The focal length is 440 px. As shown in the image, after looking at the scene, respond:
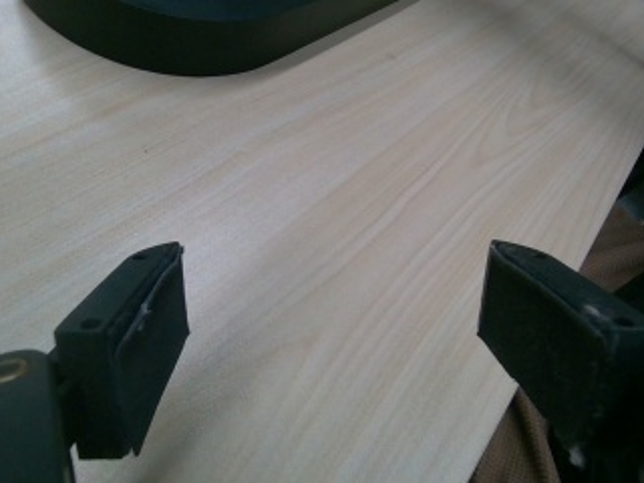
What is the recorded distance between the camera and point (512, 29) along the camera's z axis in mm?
330

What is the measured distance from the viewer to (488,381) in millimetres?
169

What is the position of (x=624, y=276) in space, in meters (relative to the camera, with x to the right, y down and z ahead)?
(0.215, 0.025, 0.325)

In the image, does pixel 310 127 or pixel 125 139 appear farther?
pixel 310 127

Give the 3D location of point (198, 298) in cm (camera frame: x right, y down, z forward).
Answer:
(-4.2, 1.9, 14.5)

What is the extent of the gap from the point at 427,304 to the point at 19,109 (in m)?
0.175

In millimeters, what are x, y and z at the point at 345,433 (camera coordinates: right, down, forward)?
(7, 62, 140)

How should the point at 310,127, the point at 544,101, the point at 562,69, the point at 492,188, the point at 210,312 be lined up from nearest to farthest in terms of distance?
the point at 210,312 → the point at 310,127 → the point at 492,188 → the point at 544,101 → the point at 562,69

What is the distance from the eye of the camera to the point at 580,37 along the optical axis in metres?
0.364

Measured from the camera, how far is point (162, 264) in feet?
0.275

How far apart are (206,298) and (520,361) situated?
9.7 centimetres

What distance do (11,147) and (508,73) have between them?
28.6 cm

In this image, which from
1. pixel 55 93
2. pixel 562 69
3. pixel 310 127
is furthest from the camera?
pixel 562 69

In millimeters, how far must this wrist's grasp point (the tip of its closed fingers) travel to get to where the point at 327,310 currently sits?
51

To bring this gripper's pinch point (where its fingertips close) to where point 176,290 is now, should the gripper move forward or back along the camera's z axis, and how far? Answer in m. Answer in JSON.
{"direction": "back", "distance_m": 0.025}

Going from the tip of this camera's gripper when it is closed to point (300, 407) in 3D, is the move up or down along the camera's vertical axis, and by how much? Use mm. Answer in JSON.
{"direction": "down", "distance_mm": 47}

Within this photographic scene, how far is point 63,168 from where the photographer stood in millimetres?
151

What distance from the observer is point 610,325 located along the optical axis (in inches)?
2.66

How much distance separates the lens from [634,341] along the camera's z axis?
66mm

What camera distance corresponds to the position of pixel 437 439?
0.150 m

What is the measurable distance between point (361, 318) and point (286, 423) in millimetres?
47

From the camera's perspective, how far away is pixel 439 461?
14.7 cm

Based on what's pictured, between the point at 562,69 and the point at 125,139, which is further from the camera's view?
the point at 562,69

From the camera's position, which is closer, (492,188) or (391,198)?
(391,198)

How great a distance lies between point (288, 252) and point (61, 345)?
10.9cm

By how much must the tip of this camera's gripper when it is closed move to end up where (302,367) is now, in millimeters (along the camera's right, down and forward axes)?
(-9, 36, 33)

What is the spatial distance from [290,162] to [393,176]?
5.0cm
